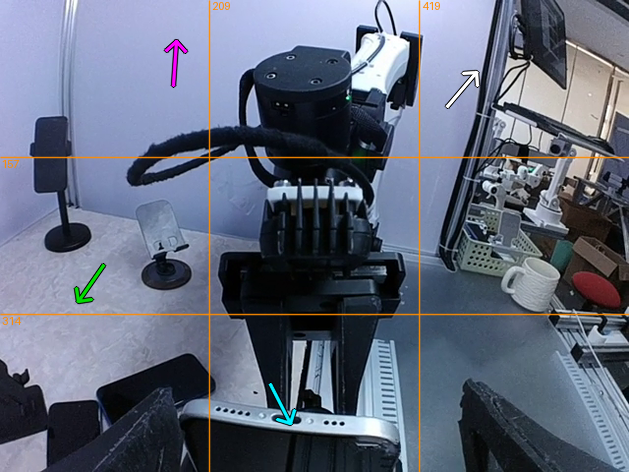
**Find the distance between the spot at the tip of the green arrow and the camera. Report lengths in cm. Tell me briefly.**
The depth is 47.9 centimetres.

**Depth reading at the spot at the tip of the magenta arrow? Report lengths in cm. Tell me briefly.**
Approximately 65.0 centimetres.

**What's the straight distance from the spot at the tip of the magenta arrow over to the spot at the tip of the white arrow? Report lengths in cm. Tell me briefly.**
65.8 centimetres

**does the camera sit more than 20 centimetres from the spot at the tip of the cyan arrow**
no

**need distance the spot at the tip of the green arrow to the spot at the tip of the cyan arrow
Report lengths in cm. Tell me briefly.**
That's roughly 55.0 centimetres.

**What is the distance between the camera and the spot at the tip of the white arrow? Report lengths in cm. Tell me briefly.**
Maybe 62.8 centimetres.

